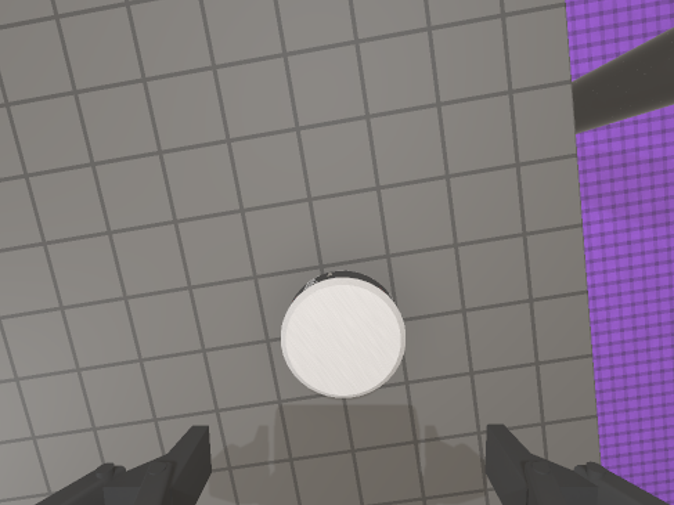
Question: Compute the depth of the can located at (343, 335) in camera coordinates. A rough figure will do.
Answer: Roughly 250 mm.

Question: camera distance: point (198, 256) less than point (590, 244)?
Answer: Yes.

Question: Not the pixel distance, the real one: how far is the can located at (343, 335) from point (363, 444)? A rough figure will do.
Answer: Roughly 110 mm.

Question: Please determine how far apart point (198, 256) and point (321, 22) are. A rough figure will do.
Answer: Roughly 186 mm.

Question: What depth does the camera see point (162, 20) at? A rough figure will do.
Answer: Roughly 260 mm.

Question: What depth does the camera see point (65, 28) at? A rough figure will do.
Answer: Roughly 262 mm.

